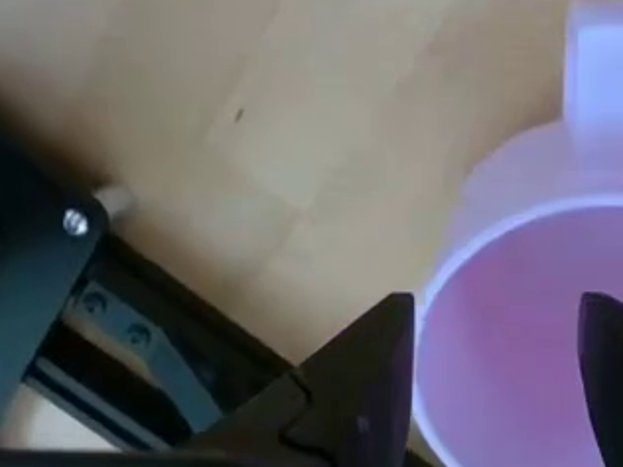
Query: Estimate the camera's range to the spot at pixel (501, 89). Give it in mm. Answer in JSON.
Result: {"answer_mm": 210}
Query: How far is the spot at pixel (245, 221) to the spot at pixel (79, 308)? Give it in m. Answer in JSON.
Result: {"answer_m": 0.070}
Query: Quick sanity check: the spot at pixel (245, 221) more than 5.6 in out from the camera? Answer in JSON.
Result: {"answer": true}
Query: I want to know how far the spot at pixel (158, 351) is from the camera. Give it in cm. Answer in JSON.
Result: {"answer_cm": 25.9}
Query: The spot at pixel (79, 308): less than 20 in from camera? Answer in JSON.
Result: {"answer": true}
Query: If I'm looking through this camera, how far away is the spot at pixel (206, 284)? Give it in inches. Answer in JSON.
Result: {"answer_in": 10.8}
